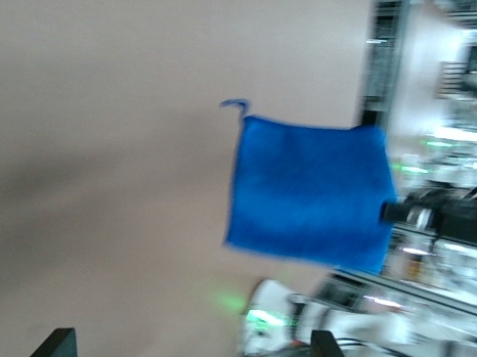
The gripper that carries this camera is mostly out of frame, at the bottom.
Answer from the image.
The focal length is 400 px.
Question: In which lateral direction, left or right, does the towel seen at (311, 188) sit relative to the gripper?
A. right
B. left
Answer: A

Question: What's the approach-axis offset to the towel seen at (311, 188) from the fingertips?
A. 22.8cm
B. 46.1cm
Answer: A

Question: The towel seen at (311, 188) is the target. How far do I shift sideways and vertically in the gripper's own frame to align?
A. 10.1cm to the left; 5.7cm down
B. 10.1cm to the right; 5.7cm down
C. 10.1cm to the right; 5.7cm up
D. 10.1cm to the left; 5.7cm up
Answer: C

